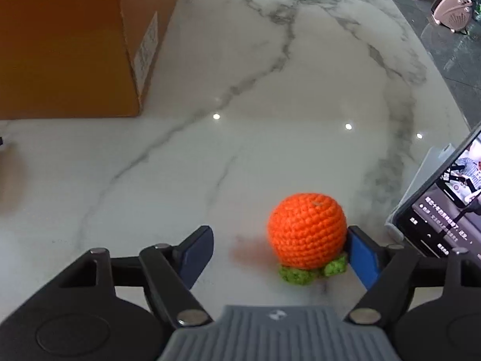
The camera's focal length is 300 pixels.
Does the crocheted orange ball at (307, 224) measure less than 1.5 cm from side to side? No
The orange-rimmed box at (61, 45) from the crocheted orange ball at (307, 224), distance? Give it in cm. 17.3 cm
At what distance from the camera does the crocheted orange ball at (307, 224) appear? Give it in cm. 12.5 cm
